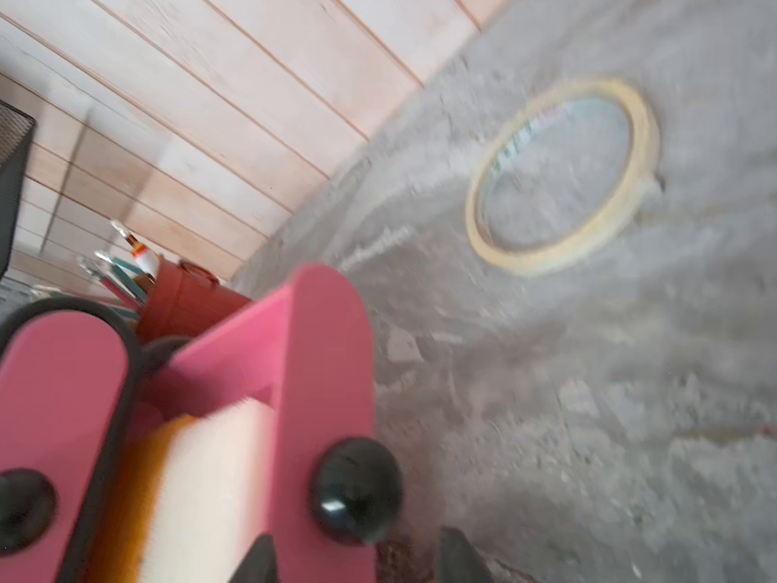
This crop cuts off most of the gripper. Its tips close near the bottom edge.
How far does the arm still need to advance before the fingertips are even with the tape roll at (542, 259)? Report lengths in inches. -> 4.7 inches
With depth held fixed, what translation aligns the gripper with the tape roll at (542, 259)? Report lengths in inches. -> 3.1 inches to the right; 0.8 inches up
